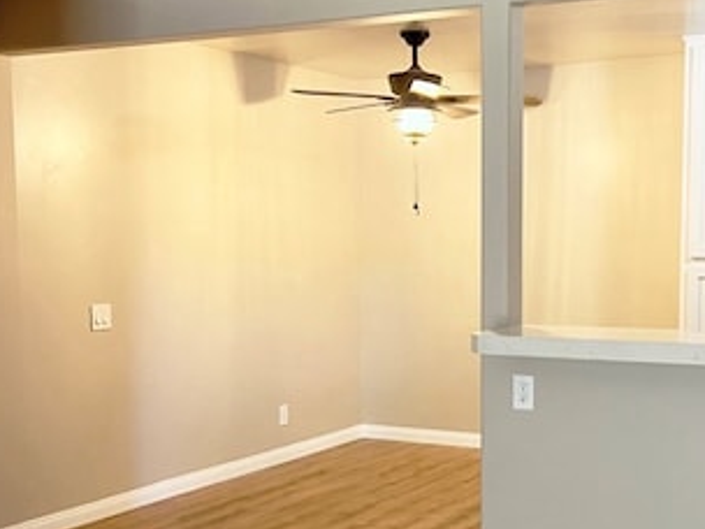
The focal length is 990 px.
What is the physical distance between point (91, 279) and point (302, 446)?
78.0 inches

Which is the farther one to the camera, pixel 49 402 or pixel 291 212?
pixel 291 212

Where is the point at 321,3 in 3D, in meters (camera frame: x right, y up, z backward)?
(-0.10, 0.93, -3.71)

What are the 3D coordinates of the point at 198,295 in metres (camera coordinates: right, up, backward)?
(-0.85, -0.19, -5.77)

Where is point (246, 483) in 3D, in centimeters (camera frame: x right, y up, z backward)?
(-60, -127, -579)

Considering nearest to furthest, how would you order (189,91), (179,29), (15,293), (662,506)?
(662,506) → (179,29) → (15,293) → (189,91)

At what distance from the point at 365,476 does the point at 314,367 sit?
3.40 feet

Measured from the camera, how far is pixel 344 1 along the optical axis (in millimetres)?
3663

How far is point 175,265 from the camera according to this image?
562 cm

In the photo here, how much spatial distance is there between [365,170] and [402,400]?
5.34 ft

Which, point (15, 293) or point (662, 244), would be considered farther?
point (662, 244)

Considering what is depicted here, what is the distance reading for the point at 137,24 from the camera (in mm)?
4128

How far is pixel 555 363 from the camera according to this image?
335cm

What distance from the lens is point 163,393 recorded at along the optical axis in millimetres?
5522

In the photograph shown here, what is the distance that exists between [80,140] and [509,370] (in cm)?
266

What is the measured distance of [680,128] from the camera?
562 centimetres

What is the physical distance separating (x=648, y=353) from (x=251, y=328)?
3.51 metres

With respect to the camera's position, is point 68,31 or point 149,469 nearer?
point 68,31

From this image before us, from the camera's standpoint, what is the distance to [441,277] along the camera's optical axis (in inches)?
266

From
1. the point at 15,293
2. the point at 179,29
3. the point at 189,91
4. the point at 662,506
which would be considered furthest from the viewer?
the point at 189,91

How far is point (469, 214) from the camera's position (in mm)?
6668

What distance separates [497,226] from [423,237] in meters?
3.39

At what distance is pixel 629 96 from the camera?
581cm
